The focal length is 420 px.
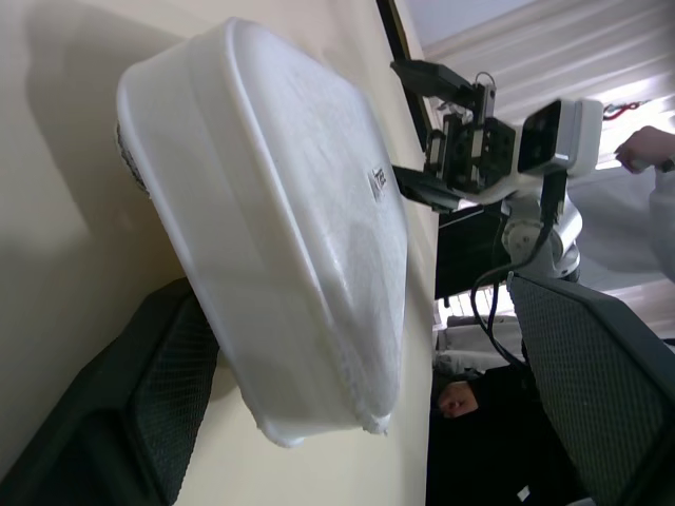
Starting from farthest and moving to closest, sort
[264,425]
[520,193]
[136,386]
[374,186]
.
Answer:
[520,193] > [374,186] > [264,425] > [136,386]

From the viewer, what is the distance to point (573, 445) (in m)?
0.073

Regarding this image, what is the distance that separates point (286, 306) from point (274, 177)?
0.021 metres

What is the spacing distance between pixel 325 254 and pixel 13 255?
55 millimetres

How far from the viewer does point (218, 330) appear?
0.074 meters

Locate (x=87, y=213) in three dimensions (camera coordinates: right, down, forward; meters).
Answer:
(-0.051, -0.009, 0.084)

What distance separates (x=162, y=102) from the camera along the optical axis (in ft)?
0.218

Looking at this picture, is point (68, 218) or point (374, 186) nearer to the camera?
point (68, 218)

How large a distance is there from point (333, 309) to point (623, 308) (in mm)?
51

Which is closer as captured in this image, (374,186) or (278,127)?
(278,127)

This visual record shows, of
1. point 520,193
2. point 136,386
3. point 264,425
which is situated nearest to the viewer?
point 136,386

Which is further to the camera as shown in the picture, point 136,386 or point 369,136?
point 369,136

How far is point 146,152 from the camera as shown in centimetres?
6.8

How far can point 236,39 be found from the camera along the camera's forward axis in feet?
0.216

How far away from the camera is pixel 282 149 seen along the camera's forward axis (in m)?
0.067

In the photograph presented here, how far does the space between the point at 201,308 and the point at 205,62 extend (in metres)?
0.041

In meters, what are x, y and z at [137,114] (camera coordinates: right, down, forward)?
(-0.033, -0.023, 0.068)

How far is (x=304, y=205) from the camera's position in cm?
6.8

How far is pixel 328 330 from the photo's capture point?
7.0cm

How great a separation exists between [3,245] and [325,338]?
0.058m

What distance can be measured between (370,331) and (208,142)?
0.044 metres

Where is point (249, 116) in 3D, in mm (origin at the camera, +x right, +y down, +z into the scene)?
(-14, -22, 65)

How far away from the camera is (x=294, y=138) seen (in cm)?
7.2
